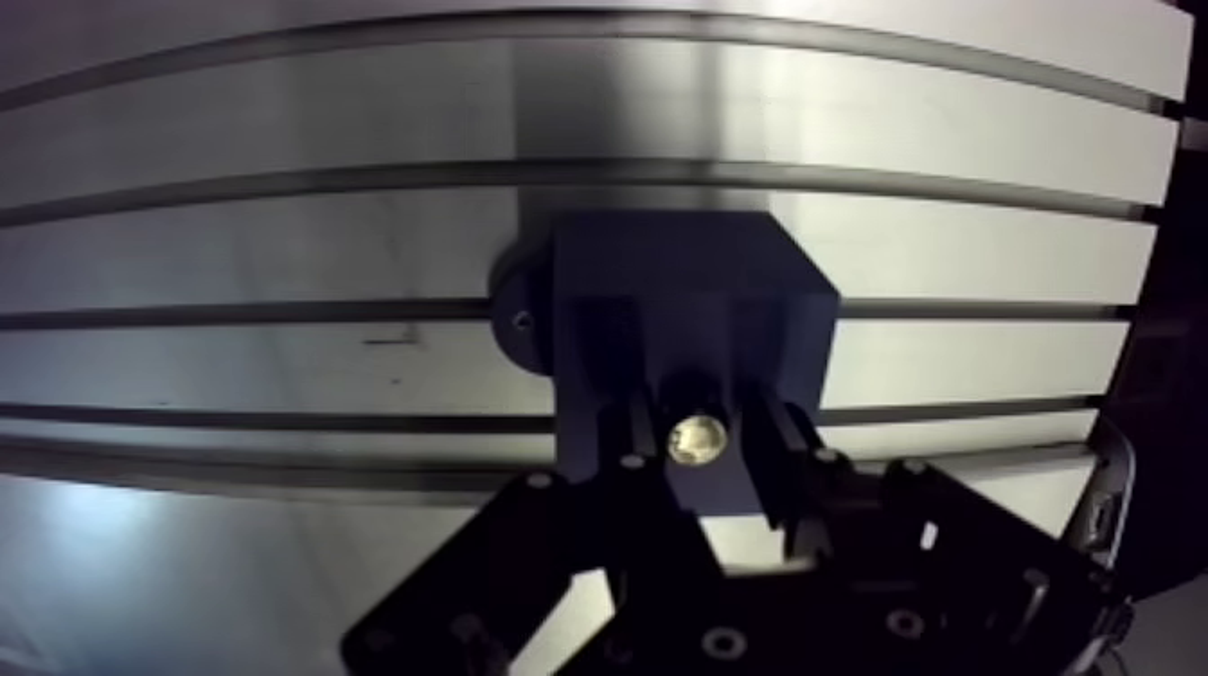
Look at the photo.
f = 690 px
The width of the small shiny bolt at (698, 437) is 1.6 cm.
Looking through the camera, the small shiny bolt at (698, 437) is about 17.7 cm away.
